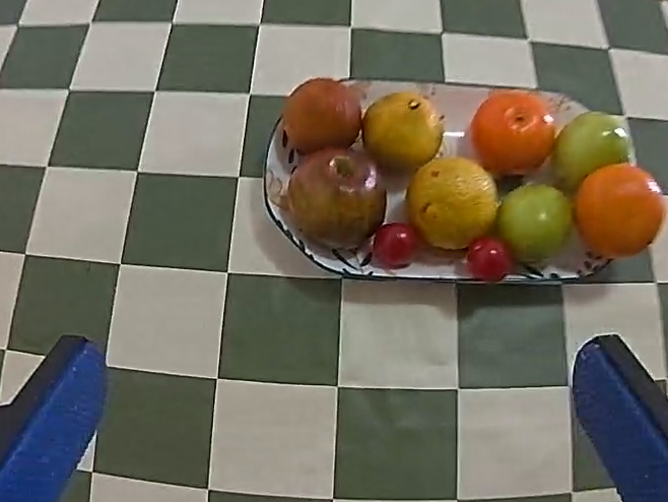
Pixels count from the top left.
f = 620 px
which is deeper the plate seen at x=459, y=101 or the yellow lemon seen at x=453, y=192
the plate
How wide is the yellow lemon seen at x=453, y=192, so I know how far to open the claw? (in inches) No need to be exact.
2 in
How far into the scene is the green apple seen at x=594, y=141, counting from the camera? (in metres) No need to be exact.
0.42 m
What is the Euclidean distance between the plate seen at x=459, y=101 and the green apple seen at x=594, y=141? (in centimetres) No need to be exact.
11 cm
